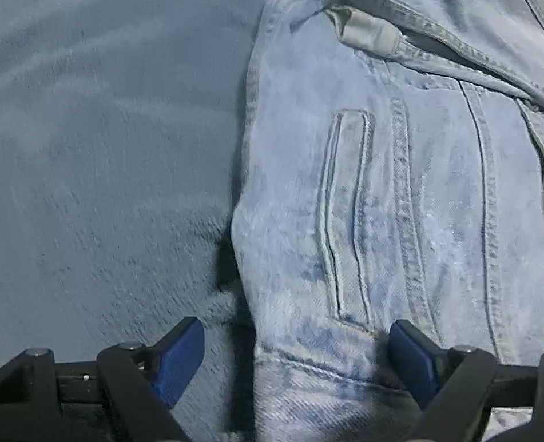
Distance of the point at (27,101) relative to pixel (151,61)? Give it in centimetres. Pixel (151,61) and the point at (27,101) sit about 7.4 centimeters from each other.
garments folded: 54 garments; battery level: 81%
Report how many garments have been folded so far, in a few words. 54 garments
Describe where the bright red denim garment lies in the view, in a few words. The denim garment is light blue, not red; it's on the right.
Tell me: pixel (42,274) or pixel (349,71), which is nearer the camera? For pixel (42,274) versus pixel (349,71), closer to the camera is pixel (42,274).
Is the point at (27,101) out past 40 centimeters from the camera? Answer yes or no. No.
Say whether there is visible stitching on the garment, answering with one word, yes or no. Yes
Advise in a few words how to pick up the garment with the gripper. Pinch a thick seam or edge, then lift slowly.
